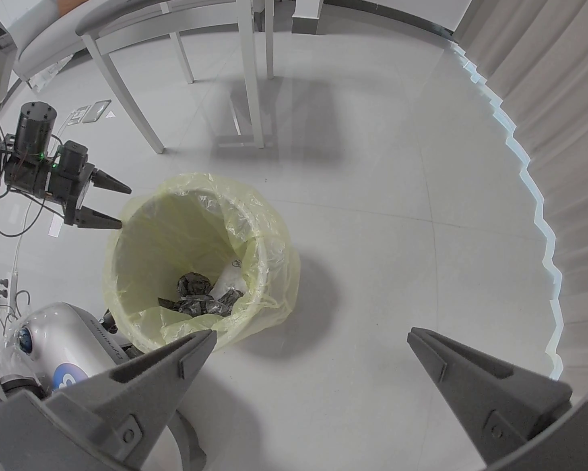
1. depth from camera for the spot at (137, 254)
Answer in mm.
It's 274 millimeters away.
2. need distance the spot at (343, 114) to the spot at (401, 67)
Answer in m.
Close to 0.581 meters.
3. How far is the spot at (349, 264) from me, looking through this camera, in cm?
The spot at (349, 264) sits about 49.5 centimeters away.
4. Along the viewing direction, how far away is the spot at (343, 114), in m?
Close to 0.649 meters.
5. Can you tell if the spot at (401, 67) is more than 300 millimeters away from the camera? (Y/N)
Y
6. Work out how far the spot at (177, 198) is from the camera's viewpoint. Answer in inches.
I'd estimate 11.3 inches.
